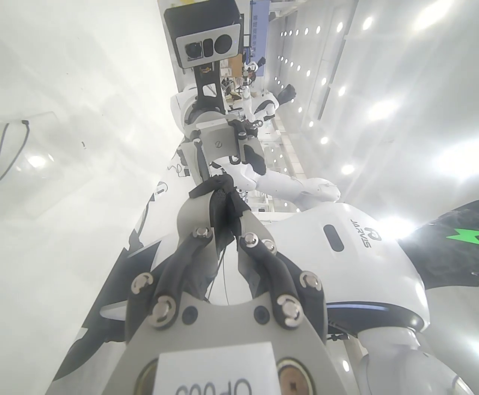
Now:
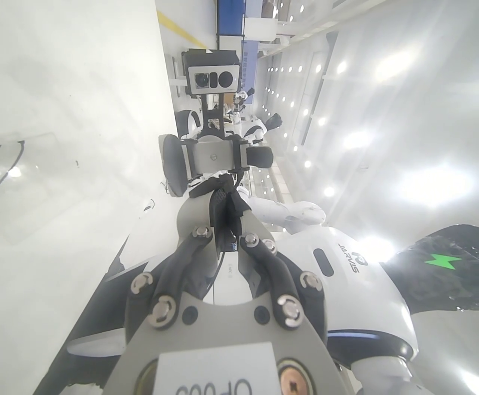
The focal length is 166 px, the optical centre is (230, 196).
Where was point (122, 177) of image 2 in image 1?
[129, 158]
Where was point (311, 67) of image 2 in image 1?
[331, 27]
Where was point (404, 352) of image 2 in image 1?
[414, 324]
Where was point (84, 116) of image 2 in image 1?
[85, 96]
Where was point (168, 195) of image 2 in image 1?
[180, 178]
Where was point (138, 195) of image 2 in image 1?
[147, 176]
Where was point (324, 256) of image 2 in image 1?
[334, 232]
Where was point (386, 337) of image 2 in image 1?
[396, 309]
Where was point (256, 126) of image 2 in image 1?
[267, 100]
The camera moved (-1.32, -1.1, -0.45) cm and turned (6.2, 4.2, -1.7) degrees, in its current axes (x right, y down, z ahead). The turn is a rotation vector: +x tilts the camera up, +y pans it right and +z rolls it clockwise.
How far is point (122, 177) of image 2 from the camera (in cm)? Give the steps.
Match in image 1: (129, 158)
Lens distortion: small
Corrected for the turn = (129, 158) rotated by (-6.2, -4.2, 1.7) degrees = (115, 172)
Shift in x = 115 - 122 = -7 px, too small to triangulate
Depth by eye ~ 38.6 cm
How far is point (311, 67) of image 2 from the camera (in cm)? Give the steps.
Match in image 1: (331, 27)
Lens distortion: small
Corrected for the turn = (331, 27) rotated by (-6.2, -4.2, 1.7) degrees = (311, 68)
Shift in y = 68 - 67 = 1 px, too small to triangulate
Depth by eye ~ 527.2 cm
